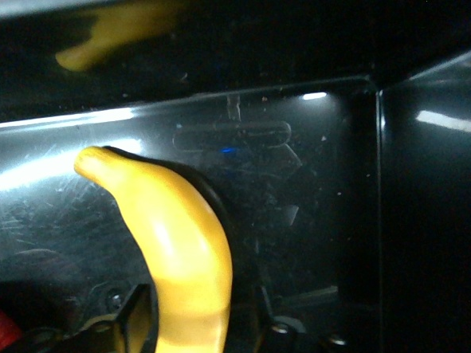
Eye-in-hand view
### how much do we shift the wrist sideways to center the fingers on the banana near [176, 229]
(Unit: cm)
0.7 left

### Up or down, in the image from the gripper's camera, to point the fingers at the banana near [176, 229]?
up

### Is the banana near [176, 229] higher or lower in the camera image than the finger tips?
higher

